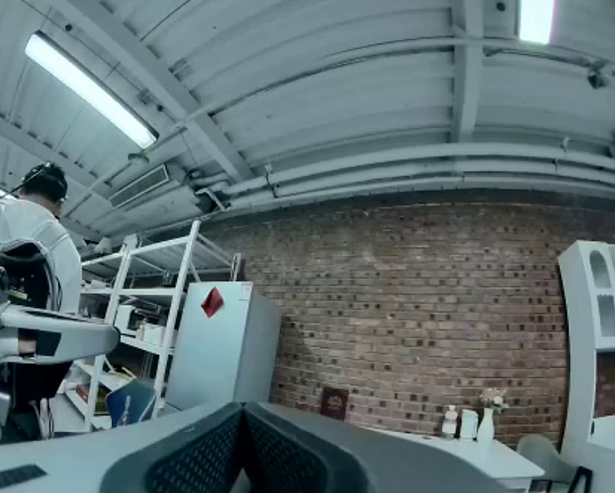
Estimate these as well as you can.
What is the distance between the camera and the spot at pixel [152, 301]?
Depth: 1.77 metres.
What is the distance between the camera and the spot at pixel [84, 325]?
Depth: 0.10 metres.
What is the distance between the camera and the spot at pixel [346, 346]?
Depth: 1.51 metres.
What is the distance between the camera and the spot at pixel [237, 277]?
Depth: 2.07 metres.
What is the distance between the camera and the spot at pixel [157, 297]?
Depth: 1.47 metres.
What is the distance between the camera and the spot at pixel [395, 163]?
Depth: 1.77 metres.
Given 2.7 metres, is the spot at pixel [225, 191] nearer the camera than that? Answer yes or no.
Yes.
